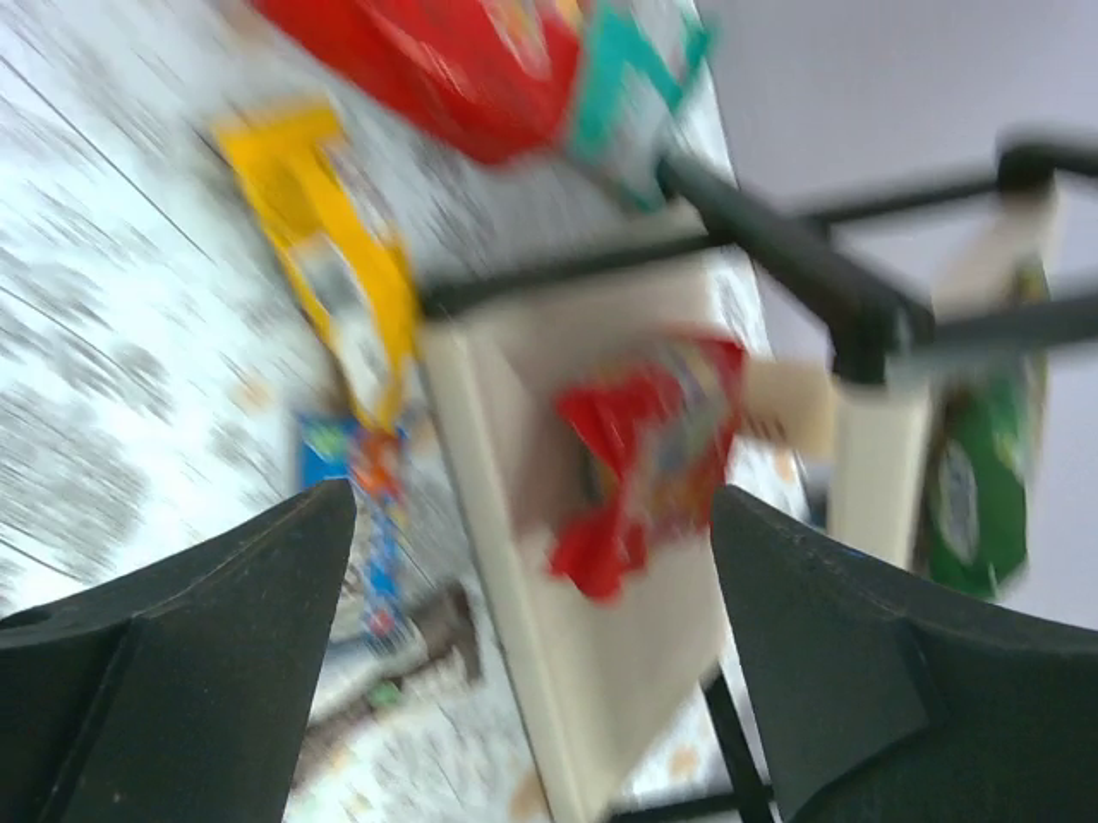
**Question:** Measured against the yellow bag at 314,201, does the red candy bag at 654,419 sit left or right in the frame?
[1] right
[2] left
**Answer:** 1

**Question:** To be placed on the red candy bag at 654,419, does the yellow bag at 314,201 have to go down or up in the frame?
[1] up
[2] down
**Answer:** 2

